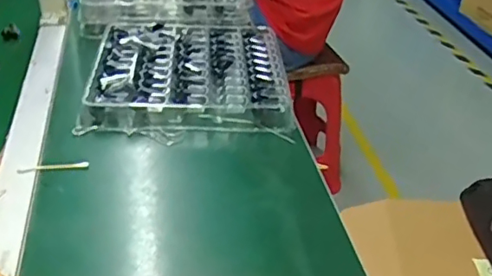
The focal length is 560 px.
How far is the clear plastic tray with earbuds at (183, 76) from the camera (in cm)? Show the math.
Opposite edges: (83, 93), (292, 104)
True span: about 27.8 cm
Span in pixels = sqrt((292 - 83)^2 + (104 - 93)^2) = 209 px
Depth = focal length * true span / span in pixels = 560 * 27.8 / 209 = 74.5 cm
